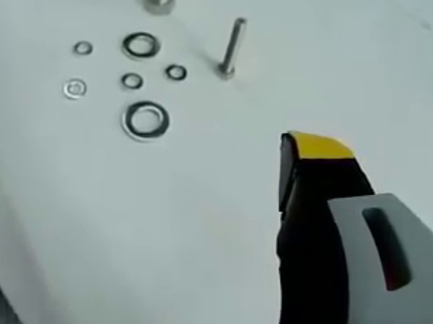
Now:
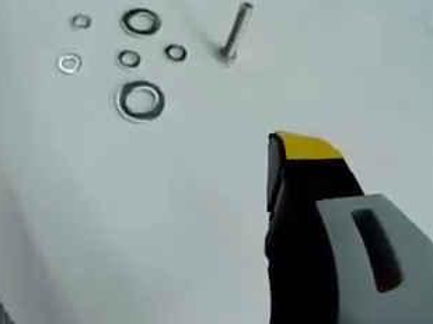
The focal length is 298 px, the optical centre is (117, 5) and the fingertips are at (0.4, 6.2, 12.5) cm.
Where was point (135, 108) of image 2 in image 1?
[140, 128]
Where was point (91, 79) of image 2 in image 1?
[96, 103]
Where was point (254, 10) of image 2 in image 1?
[248, 25]
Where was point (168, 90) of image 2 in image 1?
[172, 108]
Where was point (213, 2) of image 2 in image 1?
[210, 21]
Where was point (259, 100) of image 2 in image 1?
[259, 111]
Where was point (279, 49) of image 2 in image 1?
[276, 61]
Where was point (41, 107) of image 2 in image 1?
[48, 132]
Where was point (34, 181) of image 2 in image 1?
[43, 203]
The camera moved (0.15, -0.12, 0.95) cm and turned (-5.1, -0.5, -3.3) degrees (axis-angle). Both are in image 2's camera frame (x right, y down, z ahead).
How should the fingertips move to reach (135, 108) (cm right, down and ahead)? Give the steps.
In image 1: (140, 128)
Lens distortion: small
Corrected for the turn = (140, 128) rotated by (5.1, 0.5, 3.3) degrees = (136, 99)
Disparity in y = 99 − 108 = -9 px, too small to triangulate
Estimated depth ≈ 20.4 cm
Right of the camera ≈ 1.3 cm
Down from the camera ≈ 7.4 cm
From the fingertips = (right, down, depth) − fingertips = (1.3, 7.4, 20.4) − (0.4, 6.2, 12.5) = (0.9, 1.2, 7.9) cm
Between the fingers? no
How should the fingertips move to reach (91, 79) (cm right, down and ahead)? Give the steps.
In image 1: (96, 103)
Lens distortion: small
Corrected for the turn = (96, 103) rotated by (5.1, 0.5, 3.3) degrees = (94, 73)
Disparity in y = 73 − 79 = -6 px, too small to triangulate
Estimated depth ≈ 22.3 cm
Right of the camera ≈ -1.9 cm
Down from the camera ≈ 5.7 cm
From the fingertips = (right, down, depth) − fingertips = (-1.9, 5.7, 22.3) − (0.4, 6.2, 12.5) = (-2.3, -0.5, 9.8) cm
Between the fingers? no
